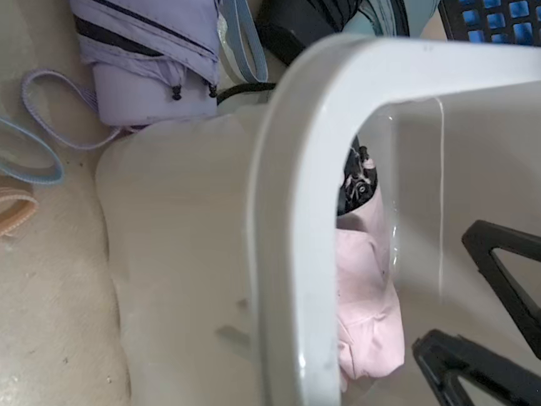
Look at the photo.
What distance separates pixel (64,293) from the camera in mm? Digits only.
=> 186
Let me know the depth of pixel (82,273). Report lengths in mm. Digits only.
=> 190
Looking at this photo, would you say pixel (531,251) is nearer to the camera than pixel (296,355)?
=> Nope
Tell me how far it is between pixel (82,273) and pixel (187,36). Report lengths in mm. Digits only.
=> 104
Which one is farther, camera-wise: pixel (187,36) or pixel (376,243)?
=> pixel (376,243)
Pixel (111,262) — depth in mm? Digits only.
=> 194
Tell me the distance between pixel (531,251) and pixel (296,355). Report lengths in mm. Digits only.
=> 179
